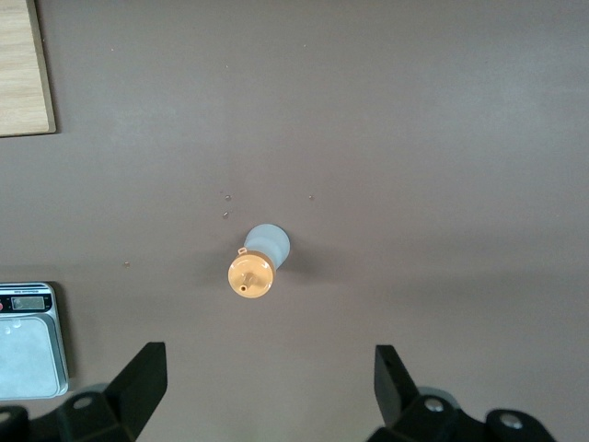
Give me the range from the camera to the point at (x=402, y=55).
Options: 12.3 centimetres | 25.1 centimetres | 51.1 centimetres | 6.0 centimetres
51.1 centimetres
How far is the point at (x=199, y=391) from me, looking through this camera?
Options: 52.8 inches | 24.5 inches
24.5 inches
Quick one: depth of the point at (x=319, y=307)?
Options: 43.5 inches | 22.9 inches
22.9 inches
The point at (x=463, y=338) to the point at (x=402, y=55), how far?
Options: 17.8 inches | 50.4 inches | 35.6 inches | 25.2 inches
17.8 inches
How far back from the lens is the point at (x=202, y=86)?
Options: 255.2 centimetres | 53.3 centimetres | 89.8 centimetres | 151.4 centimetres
53.3 centimetres
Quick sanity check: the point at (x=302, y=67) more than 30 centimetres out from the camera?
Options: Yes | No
Yes
